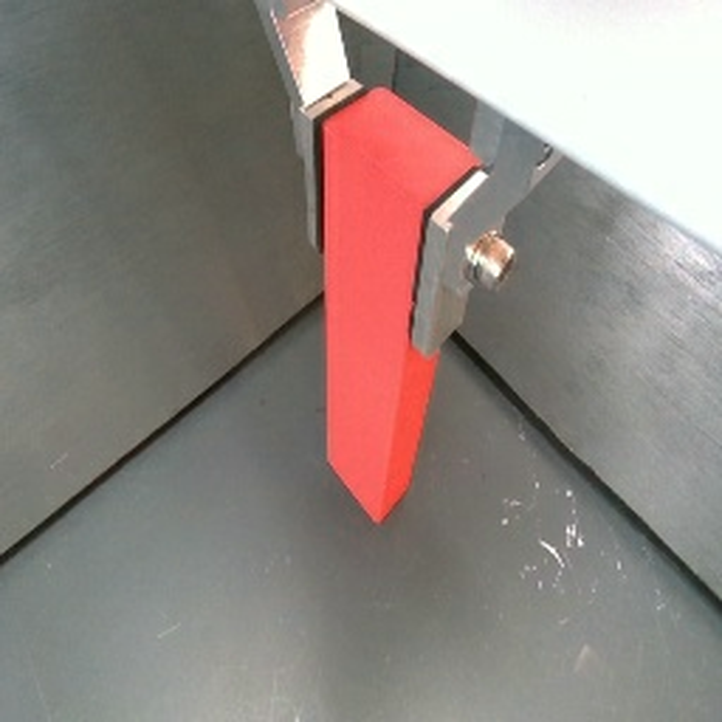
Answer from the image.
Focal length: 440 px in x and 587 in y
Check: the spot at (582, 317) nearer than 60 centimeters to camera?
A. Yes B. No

A. Yes

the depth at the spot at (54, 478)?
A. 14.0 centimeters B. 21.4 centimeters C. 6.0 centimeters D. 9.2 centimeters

B. 21.4 centimeters

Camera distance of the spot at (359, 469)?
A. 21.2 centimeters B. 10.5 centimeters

A. 21.2 centimeters

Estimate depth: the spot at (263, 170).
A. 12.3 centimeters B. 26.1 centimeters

B. 26.1 centimeters

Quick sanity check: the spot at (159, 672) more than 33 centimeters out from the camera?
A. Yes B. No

B. No

